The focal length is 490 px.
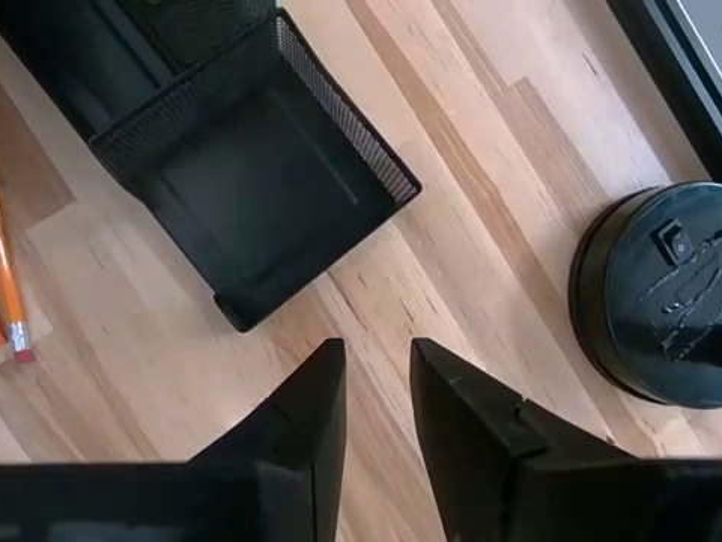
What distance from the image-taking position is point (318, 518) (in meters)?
0.062

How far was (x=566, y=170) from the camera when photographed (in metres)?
0.288

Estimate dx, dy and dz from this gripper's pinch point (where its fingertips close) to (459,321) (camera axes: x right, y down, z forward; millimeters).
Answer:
(49, 9, 165)

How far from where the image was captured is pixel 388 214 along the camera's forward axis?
26.1 cm

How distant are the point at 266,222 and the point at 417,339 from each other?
0.518ft

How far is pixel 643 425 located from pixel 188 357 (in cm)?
26.3

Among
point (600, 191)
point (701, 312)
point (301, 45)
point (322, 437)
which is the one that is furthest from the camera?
point (600, 191)

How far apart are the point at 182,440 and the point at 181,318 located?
0.206 ft

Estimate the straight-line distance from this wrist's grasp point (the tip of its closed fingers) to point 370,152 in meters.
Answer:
0.150

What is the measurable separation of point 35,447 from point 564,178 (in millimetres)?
318

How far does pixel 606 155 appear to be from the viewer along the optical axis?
293 mm

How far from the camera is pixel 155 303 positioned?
0.804 feet

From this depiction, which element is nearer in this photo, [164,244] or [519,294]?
[164,244]

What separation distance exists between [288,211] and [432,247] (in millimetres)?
82

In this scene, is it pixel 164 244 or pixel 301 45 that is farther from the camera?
pixel 164 244

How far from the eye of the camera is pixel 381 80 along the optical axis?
0.270 meters

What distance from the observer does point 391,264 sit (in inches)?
10.56

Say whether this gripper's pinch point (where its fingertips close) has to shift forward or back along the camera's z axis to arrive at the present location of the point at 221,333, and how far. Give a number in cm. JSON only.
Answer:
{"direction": "forward", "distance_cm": 14.2}

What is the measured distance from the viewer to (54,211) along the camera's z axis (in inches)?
9.34

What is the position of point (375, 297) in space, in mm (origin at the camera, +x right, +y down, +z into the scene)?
(7, 14, 266)

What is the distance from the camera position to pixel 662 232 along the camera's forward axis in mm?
265

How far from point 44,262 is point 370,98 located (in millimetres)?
190

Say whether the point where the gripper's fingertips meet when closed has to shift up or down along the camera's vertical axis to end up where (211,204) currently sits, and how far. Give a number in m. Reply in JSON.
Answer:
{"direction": "up", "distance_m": 0.053}

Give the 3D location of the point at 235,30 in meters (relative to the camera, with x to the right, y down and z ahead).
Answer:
(-0.057, -0.109, 0.219)

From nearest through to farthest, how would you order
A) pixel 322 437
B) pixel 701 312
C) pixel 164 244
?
1. pixel 322 437
2. pixel 164 244
3. pixel 701 312

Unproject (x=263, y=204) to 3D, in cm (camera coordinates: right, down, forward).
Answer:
(-5.1, -3.5, 25.5)
